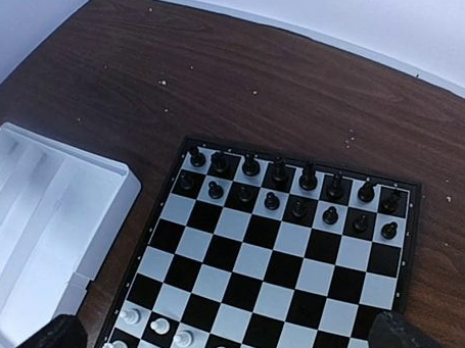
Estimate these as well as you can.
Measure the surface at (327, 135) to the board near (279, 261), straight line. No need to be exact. Close to 17 centimeters.
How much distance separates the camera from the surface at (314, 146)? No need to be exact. Close to 40 centimeters.
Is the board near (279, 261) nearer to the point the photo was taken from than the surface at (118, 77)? Yes
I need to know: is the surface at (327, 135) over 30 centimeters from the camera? Yes
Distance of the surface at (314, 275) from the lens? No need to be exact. It's about 32 centimeters away.
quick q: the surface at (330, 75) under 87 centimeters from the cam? Yes
